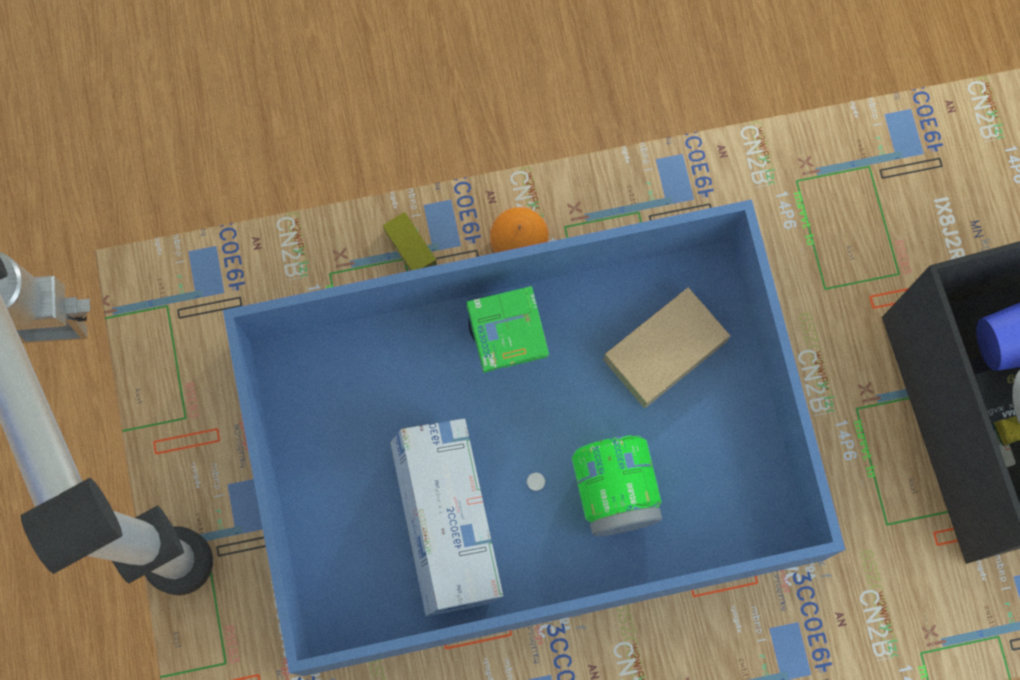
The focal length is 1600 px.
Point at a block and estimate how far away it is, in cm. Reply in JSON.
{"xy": [409, 243], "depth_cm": 187.3}
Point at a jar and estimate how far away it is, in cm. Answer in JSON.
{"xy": [617, 485], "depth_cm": 174.0}
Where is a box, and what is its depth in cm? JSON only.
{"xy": [445, 517], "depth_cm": 174.2}
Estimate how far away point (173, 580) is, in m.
1.769
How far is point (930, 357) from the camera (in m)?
1.738
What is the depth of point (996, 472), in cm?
162.8
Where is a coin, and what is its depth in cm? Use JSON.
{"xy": [535, 482], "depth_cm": 182.5}
